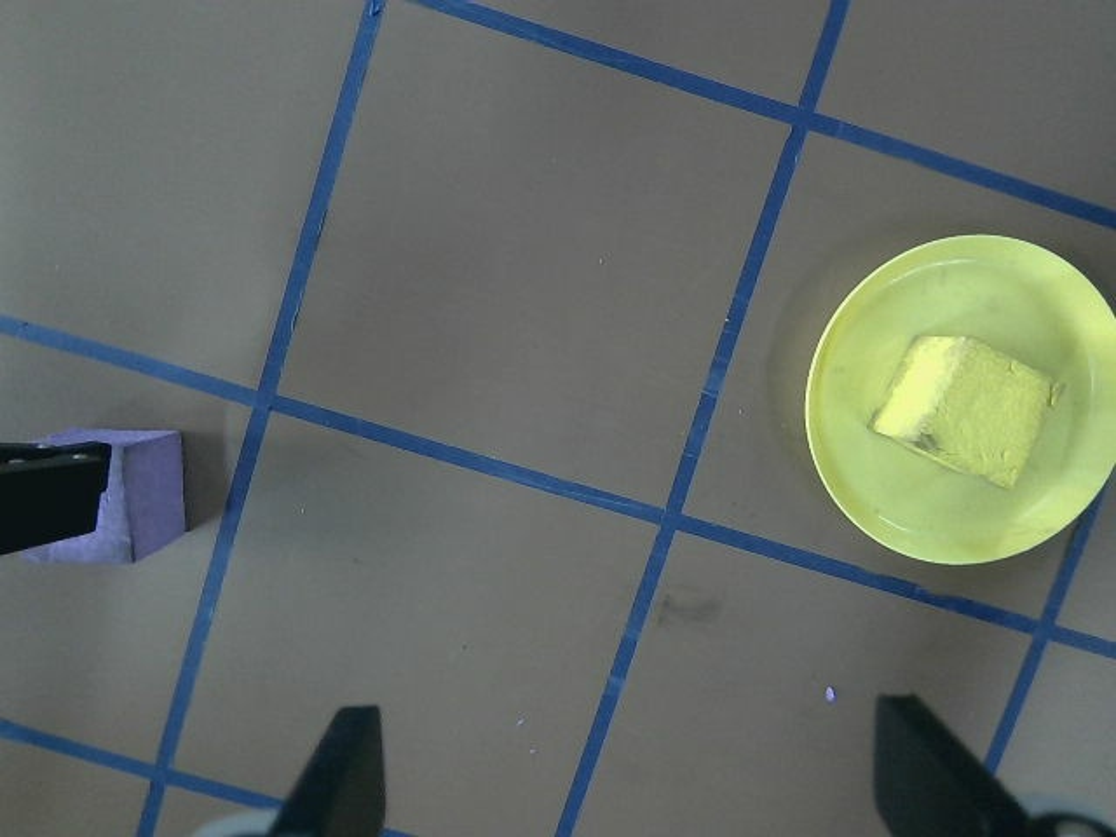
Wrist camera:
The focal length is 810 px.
Query: Suppose the frame were flipped horizontally; would the block @ column 966, row 405 then be rightward of the small pale purple foam-like cube @ column 142, row 515?
Result: No
Query: If a scanner bar swept this photo starting at its right side, which would it pass over sooner, the block @ column 966, row 405 or the small pale purple foam-like cube @ column 142, row 515?
Result: The block
